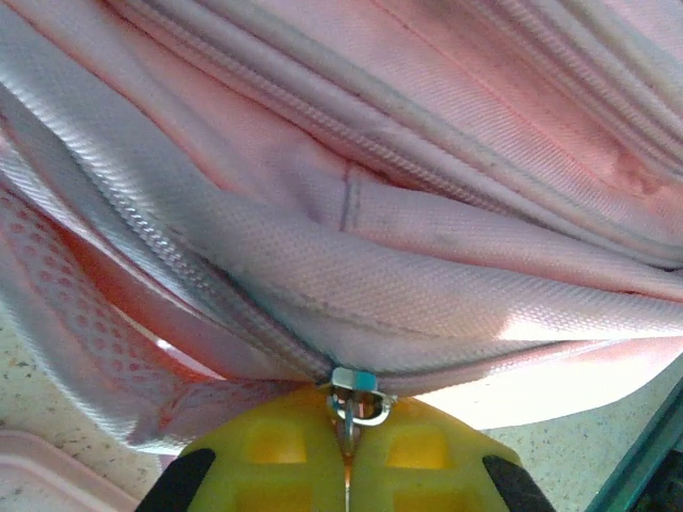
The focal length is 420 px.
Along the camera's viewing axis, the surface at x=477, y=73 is 0.10 meters out.
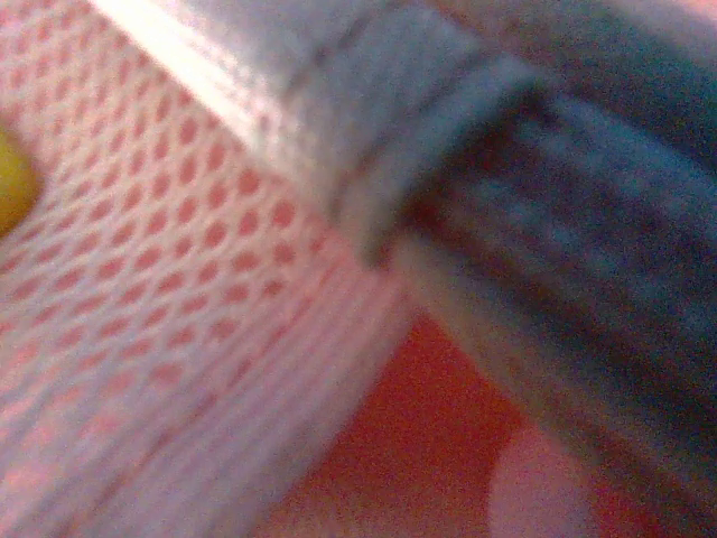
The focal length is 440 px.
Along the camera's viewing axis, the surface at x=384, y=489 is 0.06 meters out.
